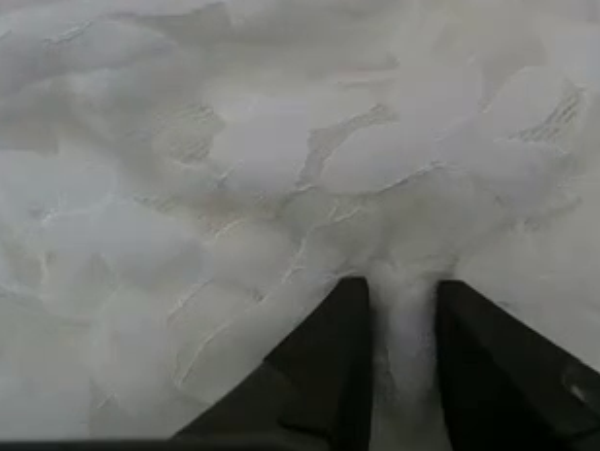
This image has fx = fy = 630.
Compute the depth of the spot at pixel (494, 158) in camera coordinates. Answer: 11.4cm.
At what distance from the camera does the spot at pixel (35, 6) appear? Answer: 11.9cm.
How far is the spot at pixel (455, 207) to the spot at pixel (550, 82)? Answer: 3.2cm.
